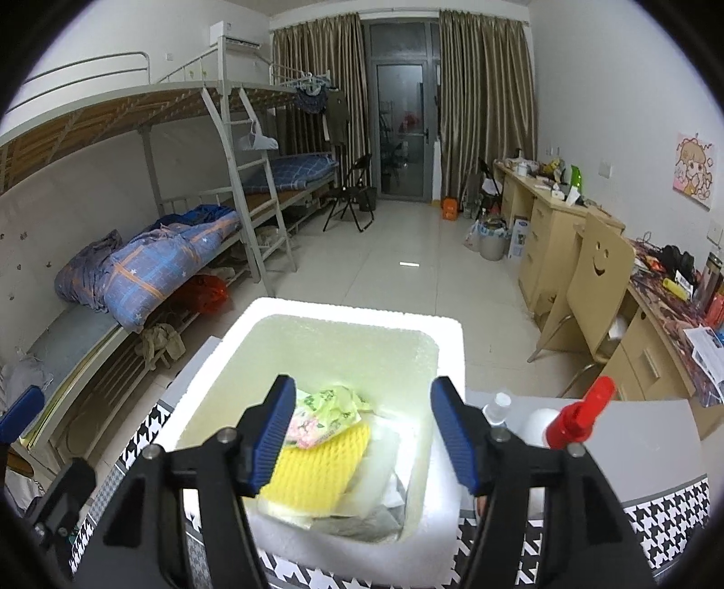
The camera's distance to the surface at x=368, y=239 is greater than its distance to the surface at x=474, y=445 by 247.4cm.
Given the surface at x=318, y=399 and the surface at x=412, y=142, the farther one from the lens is the surface at x=412, y=142.
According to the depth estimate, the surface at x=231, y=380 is 17.9cm from the camera.
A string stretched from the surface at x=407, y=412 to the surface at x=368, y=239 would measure 242.4cm.
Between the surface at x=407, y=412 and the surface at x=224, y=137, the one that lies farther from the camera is the surface at x=224, y=137.
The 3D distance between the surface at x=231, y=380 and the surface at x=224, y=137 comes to 161.6cm.
